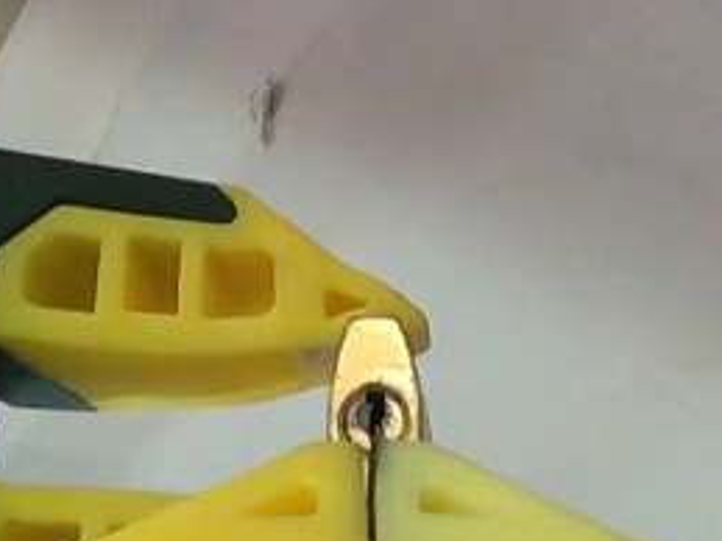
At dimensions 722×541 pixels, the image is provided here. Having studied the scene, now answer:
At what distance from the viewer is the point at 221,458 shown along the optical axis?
0.40m

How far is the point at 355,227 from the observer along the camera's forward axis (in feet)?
1.26

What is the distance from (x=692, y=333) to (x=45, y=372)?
0.572ft

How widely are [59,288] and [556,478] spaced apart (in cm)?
17.6

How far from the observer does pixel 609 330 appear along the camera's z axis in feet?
0.97

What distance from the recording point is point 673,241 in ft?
0.95

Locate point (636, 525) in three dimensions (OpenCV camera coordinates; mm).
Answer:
(66, 60, 274)

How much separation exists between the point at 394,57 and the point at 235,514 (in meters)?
0.34

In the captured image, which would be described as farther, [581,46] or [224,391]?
[581,46]

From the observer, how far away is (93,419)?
18.26 inches

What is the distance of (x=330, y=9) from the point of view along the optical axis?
0.44m

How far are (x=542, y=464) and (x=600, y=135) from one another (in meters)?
0.10

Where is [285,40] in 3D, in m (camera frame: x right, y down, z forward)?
(-0.032, -0.098, 0.457)

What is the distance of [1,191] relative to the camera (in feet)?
0.49

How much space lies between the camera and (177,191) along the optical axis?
0.16m

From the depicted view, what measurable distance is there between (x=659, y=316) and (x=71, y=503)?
185 mm

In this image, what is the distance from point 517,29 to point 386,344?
231 millimetres

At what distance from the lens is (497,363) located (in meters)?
0.32

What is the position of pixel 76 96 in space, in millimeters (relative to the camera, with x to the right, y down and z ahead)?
(-155, -95, 588)
